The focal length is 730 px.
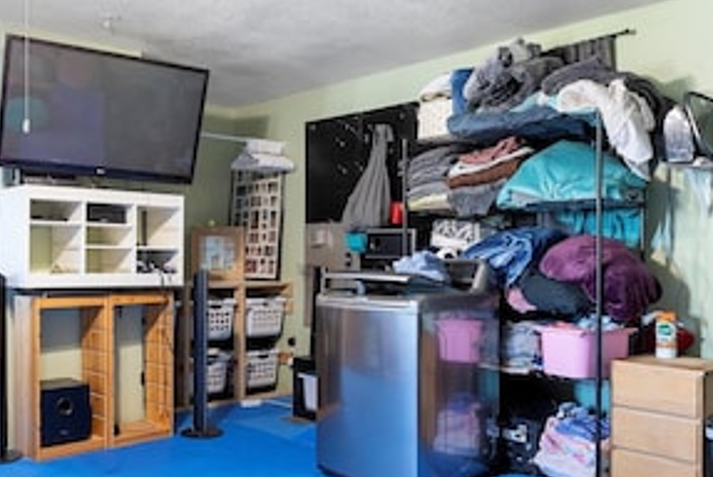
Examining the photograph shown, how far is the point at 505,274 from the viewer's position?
4036mm

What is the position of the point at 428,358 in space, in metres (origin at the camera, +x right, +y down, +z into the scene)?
(0.33, 0.59, 3.54)

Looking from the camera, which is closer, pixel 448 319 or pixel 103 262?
pixel 448 319

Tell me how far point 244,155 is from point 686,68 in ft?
10.3

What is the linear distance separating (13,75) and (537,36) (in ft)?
9.82

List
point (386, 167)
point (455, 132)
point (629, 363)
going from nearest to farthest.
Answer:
point (629, 363), point (455, 132), point (386, 167)

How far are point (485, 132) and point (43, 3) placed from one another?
249 cm

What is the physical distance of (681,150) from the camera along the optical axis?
366cm

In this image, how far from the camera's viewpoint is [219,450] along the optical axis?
14.0ft

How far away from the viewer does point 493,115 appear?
4058mm

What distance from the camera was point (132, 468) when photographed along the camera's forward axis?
3816 millimetres

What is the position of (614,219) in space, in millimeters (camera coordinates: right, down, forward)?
(1359, -77, 4153)

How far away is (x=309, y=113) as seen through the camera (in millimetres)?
6050

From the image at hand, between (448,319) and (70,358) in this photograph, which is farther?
(70,358)

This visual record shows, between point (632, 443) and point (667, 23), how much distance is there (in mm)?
2151

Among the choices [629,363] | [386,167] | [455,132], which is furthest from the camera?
[386,167]

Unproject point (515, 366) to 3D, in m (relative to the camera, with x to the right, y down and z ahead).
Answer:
(0.84, 0.70, 4.02)

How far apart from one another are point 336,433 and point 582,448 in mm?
1225

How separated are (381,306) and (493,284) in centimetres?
76

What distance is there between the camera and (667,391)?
3411mm

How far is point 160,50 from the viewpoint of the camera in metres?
4.88

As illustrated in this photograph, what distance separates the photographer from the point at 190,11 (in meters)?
4.10
